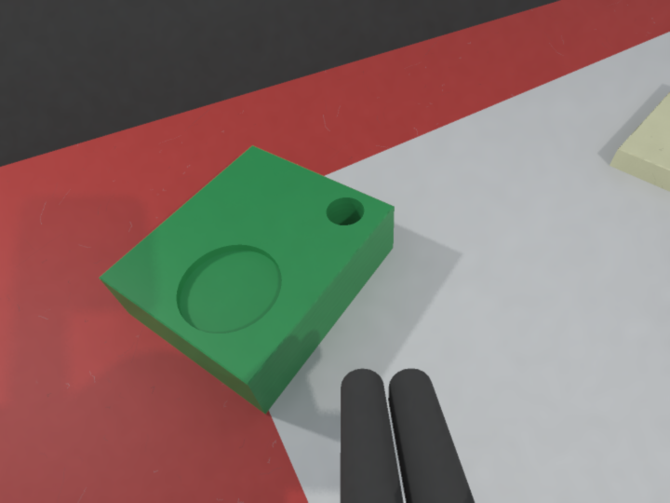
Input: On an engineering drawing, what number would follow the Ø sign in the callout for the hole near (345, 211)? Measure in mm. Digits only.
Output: 16
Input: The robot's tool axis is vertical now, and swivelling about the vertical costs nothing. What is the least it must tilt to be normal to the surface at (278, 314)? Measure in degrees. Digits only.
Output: 0
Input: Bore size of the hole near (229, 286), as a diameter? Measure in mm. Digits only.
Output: 41
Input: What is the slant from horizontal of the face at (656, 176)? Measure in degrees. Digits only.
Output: 90
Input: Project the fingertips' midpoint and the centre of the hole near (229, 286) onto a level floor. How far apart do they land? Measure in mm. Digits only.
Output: 79
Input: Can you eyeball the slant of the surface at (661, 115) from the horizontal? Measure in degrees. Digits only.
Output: 0
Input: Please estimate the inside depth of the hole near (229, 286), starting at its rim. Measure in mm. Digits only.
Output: 4
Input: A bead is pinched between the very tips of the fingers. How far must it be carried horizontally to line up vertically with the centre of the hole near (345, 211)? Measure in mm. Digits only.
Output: 93
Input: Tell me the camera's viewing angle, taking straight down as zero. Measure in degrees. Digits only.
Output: 38
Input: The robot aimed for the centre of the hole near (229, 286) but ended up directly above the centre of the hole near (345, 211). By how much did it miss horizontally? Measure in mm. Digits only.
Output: 57
